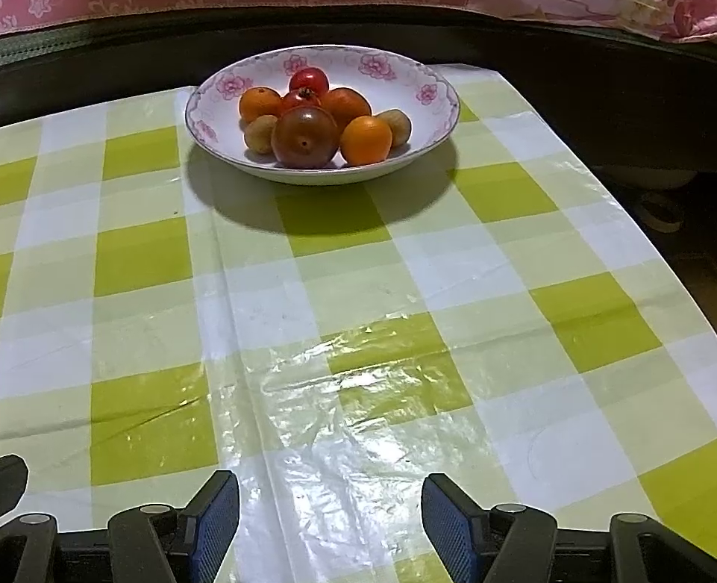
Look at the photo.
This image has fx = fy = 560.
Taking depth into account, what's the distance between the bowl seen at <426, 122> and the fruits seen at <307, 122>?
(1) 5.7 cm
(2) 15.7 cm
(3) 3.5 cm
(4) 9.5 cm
(4) 9.5 cm
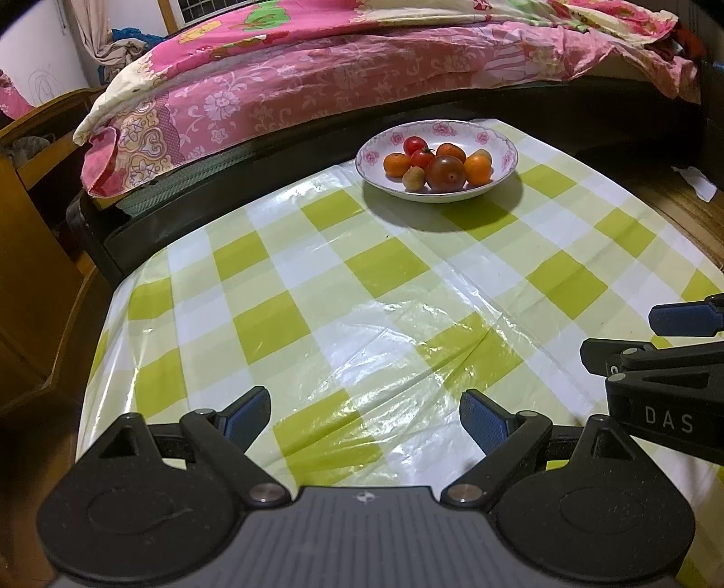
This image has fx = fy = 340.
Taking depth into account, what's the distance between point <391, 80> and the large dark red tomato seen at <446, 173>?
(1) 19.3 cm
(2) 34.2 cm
(1) 19.3 cm
